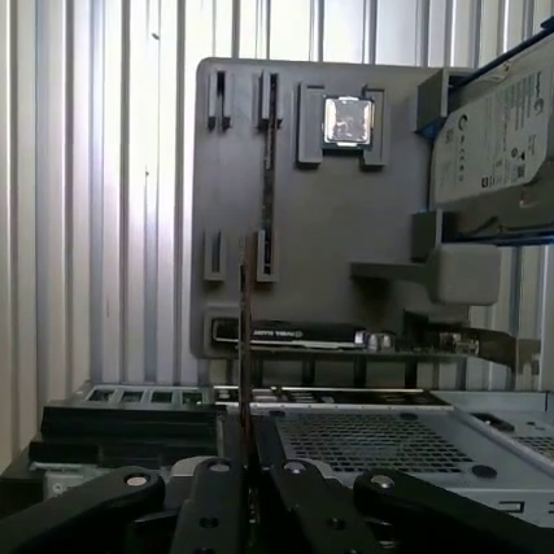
[request] Would a ruler show the square silver processor at (347, 114) as wider than 2 centimeters?
[reply] Yes.
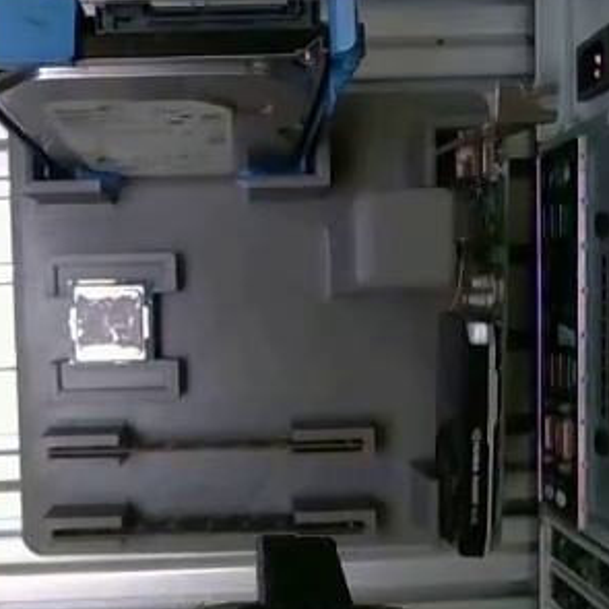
[request] Would a ruler show the small square silver processor at (110, 314) as wider than 8 centimeters?
[reply] No.
